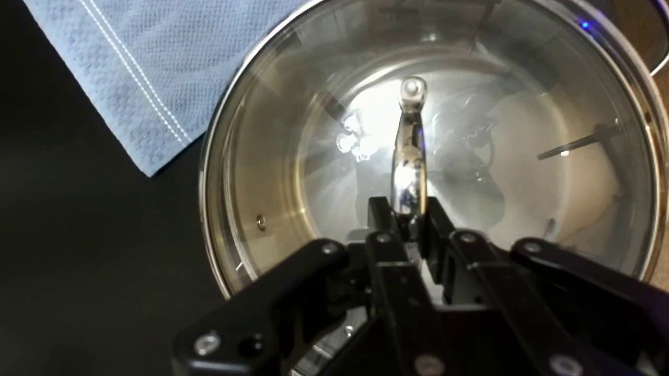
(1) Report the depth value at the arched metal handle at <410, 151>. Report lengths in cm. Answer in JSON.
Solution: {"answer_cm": 16.2}
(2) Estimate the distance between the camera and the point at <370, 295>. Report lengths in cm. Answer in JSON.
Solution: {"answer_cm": 12.3}
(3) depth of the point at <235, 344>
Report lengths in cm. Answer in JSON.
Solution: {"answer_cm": 8.3}
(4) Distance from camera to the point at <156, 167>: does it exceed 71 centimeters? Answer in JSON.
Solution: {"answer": false}
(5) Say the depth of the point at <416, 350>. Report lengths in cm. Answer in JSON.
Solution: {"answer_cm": 7.2}
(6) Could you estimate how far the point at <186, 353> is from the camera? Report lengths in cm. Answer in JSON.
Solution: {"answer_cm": 7.9}
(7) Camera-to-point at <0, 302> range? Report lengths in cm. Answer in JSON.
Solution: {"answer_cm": 43.8}
